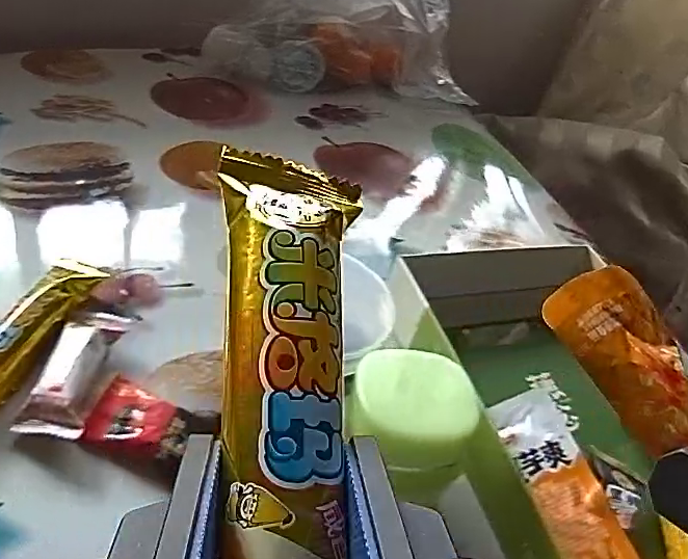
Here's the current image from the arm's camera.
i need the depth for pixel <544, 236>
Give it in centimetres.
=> Somewhere near 46.0 cm.
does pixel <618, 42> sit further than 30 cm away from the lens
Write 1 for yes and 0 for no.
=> 1
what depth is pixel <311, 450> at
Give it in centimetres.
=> 11.1 cm from the camera.
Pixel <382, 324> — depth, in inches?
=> Maybe 10.5 in.
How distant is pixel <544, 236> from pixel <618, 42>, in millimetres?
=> About 442 mm, straight-line.
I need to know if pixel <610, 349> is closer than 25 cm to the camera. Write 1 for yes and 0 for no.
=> 1
